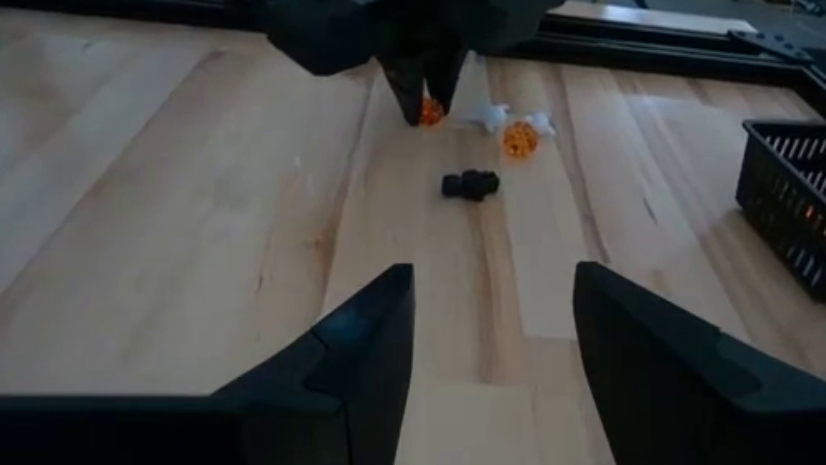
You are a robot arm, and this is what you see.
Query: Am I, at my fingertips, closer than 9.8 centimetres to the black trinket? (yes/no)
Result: No
